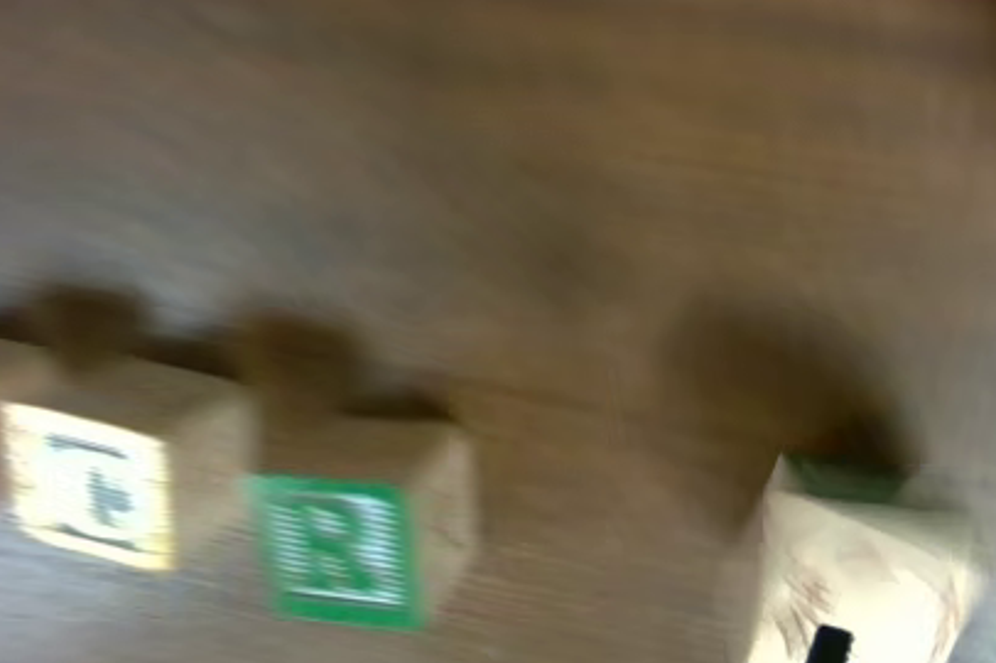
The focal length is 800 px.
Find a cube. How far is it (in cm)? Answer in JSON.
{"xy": [364, 487], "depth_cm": 13.7}
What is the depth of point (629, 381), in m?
0.153
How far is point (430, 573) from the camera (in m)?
0.147
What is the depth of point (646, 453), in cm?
15.7
